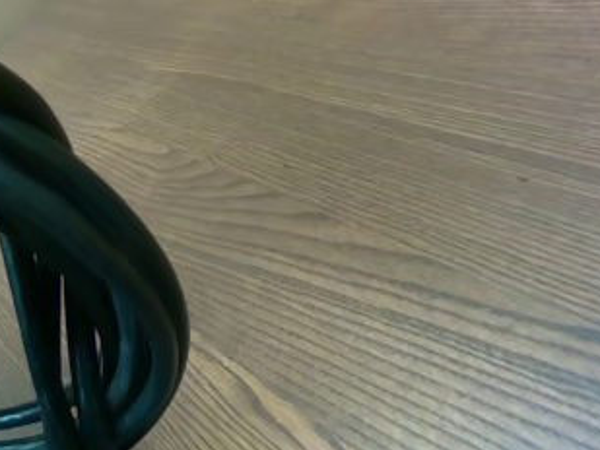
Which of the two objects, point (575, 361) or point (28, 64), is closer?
point (575, 361)

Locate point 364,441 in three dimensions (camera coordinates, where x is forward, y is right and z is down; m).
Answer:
(0.334, 0.032, 0.113)

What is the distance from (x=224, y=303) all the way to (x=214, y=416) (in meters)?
0.08

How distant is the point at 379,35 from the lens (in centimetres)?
54.7

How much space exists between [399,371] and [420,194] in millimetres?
124

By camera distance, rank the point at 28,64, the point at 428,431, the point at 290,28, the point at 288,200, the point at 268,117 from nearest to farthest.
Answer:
the point at 428,431
the point at 288,200
the point at 268,117
the point at 290,28
the point at 28,64

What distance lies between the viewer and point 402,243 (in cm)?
40.6

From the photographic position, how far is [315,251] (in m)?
0.42

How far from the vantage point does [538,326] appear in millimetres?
346

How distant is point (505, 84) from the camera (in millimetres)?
463

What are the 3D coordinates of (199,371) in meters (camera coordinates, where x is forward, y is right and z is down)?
(0.394, -0.065, 0.093)

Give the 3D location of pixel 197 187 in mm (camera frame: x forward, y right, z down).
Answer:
(506, -84, -31)

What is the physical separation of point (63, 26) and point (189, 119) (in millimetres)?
365

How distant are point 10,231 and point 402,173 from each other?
14.63 inches

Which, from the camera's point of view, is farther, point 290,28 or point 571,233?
point 290,28

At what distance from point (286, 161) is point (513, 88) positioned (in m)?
0.16

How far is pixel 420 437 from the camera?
328 mm

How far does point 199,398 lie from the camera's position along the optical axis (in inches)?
15.03

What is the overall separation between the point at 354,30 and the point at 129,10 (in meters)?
0.34

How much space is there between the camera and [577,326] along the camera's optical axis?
0.34m

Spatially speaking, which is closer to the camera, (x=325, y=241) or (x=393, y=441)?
(x=393, y=441)

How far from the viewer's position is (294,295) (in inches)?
16.04

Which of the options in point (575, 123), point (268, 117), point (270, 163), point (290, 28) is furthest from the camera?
point (290, 28)
